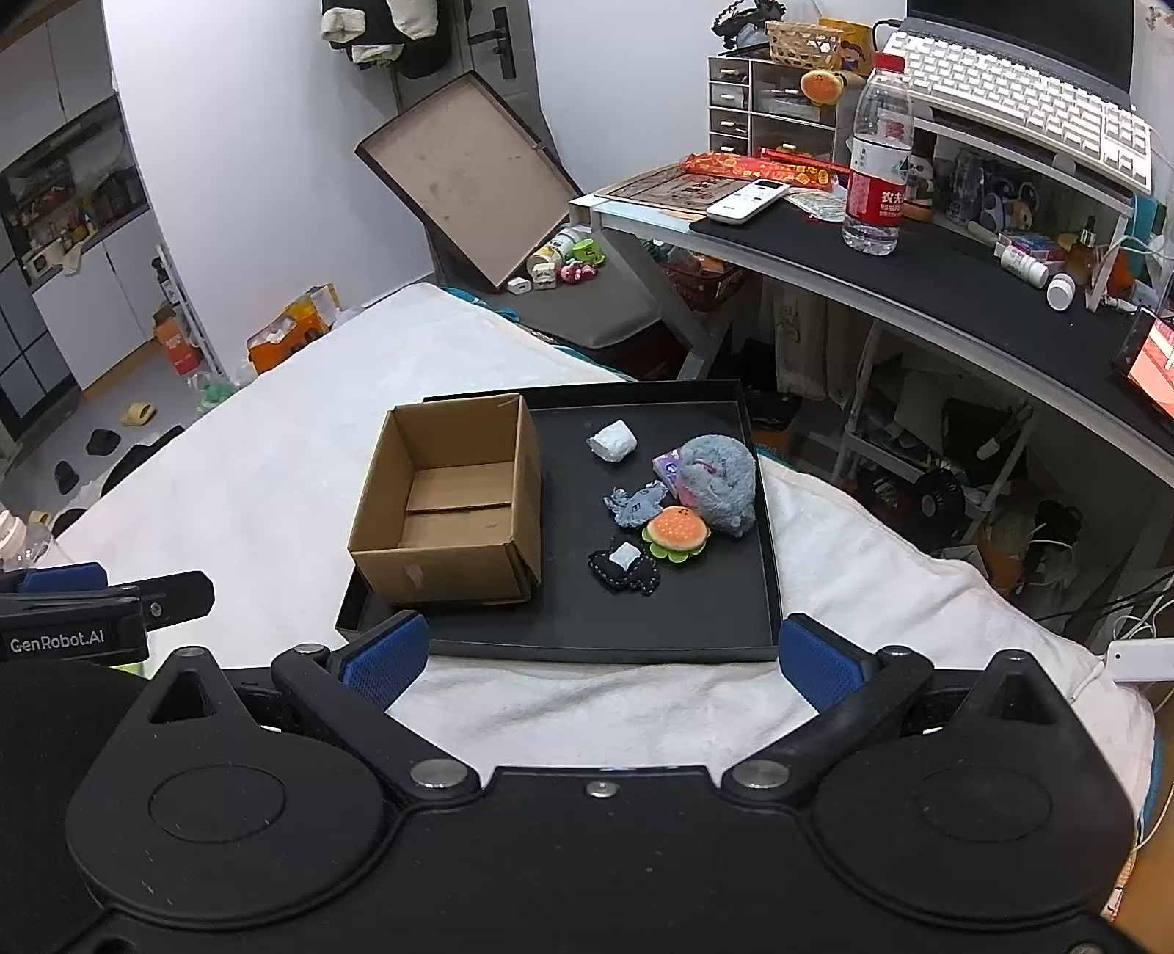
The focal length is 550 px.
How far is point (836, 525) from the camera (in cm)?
52.6
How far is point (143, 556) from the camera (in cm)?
59.9
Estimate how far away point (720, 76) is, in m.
0.66
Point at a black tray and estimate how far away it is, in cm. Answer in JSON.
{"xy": [715, 607], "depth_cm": 49.2}
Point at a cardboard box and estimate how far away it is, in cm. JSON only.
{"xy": [446, 521], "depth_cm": 57.9}
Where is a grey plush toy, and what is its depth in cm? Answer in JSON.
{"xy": [715, 472], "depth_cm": 51.9}
